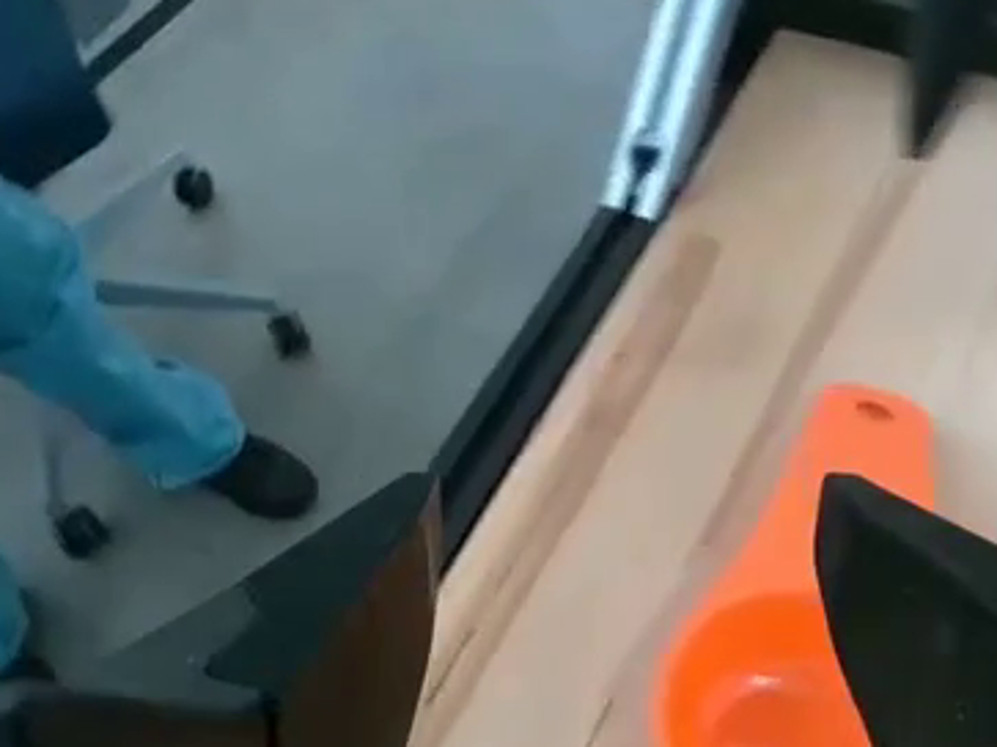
The forward offset of the black frame rail at pixel [567, 300] from the gripper's fingertips along the tool axis is 175 mm.
The forward offset of the orange cup at pixel [775, 685] from the gripper's fingertips along the tool axis is 62 mm.
Measured against the claw, the orange cup at pixel [775, 685] lies right.
Taken left-right from the claw, the black frame rail at pixel [567, 300] is located 6 mm left.
